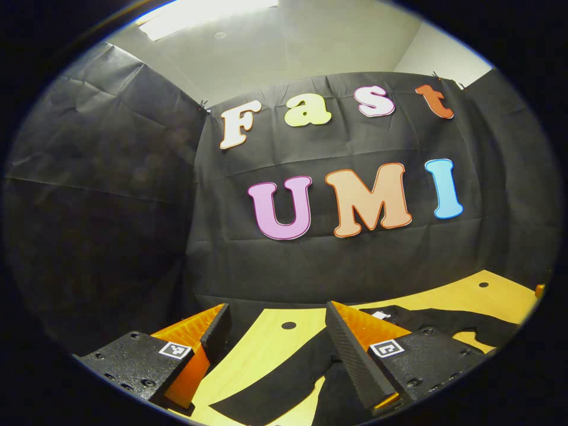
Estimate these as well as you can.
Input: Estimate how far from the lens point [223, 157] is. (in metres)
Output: Close to 0.914 m.
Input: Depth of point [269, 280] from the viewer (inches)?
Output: That's 30.7 in.
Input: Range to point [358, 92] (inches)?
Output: It's about 28.9 in away.
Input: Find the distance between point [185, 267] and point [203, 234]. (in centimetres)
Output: I get 21.4 cm.
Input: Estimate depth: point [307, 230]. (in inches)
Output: 29.8 in.
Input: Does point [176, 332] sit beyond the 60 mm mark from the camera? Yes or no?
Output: Yes
